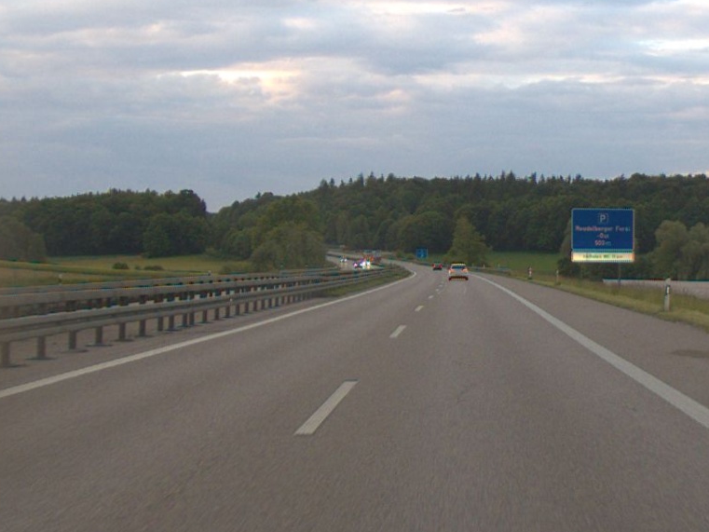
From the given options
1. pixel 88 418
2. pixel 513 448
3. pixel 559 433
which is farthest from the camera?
pixel 88 418

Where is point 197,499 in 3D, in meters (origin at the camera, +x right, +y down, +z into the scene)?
(-1.00, 1.43, 9.82)

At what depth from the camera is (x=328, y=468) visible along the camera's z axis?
443 inches

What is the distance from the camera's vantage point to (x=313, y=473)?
35.7ft

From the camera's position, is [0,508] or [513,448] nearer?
[0,508]

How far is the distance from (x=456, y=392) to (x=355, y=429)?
12.9 feet

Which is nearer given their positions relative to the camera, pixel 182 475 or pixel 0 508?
pixel 0 508

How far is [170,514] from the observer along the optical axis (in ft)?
30.4

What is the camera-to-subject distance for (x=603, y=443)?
12584mm

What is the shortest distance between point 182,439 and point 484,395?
5026 mm

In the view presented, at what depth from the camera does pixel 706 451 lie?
12120mm

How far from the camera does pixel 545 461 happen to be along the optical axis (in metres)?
11.5

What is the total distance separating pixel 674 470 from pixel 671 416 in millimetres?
4096

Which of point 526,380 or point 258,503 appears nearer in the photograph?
point 258,503

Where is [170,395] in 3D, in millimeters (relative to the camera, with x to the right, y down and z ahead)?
(-2078, 1407, 17409)

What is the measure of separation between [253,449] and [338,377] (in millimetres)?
7756

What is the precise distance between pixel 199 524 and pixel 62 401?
333 inches

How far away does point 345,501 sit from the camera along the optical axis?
31.6ft

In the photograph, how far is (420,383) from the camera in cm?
1912

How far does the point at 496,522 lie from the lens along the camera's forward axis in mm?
8821

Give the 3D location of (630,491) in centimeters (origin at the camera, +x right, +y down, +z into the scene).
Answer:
(184, 144, 996)

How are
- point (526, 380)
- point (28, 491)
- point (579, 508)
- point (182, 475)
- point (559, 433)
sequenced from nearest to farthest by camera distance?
point (579, 508) < point (28, 491) < point (182, 475) < point (559, 433) < point (526, 380)

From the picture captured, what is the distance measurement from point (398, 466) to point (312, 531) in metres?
2.78
